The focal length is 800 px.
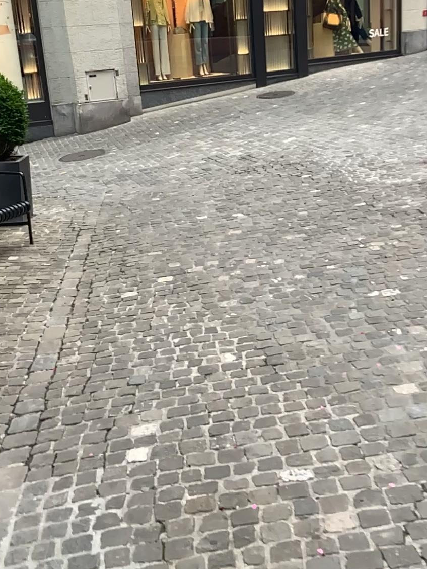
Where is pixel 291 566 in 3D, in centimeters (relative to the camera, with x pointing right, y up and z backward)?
(22, -80, -233)

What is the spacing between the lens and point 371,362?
3.57 metres

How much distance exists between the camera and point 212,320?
14.4 feet

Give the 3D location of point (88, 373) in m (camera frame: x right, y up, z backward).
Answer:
(-0.60, -0.43, -3.92)

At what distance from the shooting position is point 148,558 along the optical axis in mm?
2462

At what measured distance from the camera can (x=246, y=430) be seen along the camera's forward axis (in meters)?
3.14

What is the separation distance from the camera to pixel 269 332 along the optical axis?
411 centimetres

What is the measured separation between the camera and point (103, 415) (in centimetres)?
347

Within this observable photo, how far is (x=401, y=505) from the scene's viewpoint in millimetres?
2524

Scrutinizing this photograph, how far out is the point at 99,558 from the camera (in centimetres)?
250

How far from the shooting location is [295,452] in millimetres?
2922
